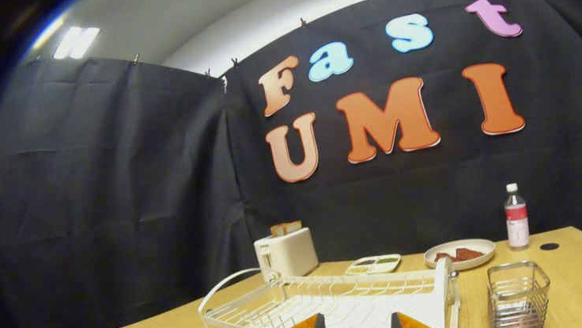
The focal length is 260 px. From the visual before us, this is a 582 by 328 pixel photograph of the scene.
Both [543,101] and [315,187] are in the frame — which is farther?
[315,187]

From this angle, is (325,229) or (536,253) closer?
(536,253)

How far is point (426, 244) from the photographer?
29.39 inches

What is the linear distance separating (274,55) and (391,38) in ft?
2.070

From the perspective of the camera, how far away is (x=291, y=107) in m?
1.184

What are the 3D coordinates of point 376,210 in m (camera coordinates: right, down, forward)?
(0.306, 0.188, 0.879)

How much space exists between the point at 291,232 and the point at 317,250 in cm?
29.0

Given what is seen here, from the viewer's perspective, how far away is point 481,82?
677 mm

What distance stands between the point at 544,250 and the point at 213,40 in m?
2.503

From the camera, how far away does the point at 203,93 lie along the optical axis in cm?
144.1

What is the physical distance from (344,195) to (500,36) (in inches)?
38.55

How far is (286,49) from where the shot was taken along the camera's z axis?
1265mm

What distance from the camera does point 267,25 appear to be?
152.1 centimetres

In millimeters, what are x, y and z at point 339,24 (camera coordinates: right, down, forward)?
(176, -790, 1084)

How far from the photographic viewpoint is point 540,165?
0.533m

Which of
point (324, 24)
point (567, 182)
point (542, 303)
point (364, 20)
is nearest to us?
point (542, 303)

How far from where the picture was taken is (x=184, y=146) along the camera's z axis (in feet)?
4.168

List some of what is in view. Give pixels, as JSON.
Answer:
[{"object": "wire basket", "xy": [517, 303]}, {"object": "white wire dish rack", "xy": [331, 307]}]
